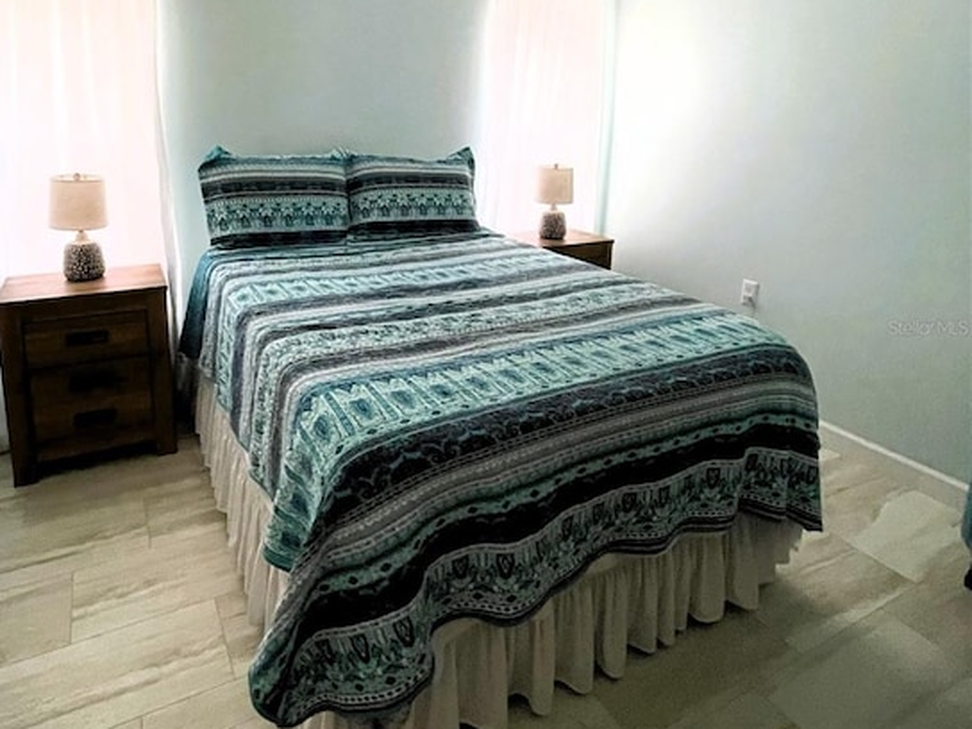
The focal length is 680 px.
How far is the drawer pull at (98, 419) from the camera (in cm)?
263.7
